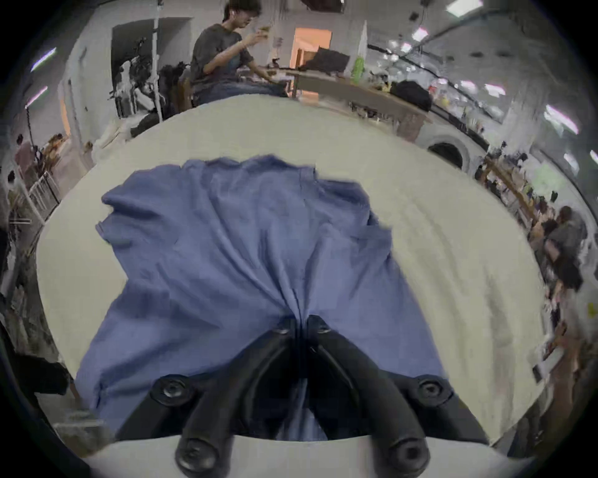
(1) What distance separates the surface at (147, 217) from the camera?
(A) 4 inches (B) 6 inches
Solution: (B)
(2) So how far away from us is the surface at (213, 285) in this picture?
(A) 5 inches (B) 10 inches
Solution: (A)
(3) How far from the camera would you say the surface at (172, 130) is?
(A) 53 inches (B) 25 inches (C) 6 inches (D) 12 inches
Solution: (D)
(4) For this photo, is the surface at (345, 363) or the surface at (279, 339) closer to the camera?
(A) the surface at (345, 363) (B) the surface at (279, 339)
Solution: (A)
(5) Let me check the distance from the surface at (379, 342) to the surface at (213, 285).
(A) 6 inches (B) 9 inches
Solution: (A)
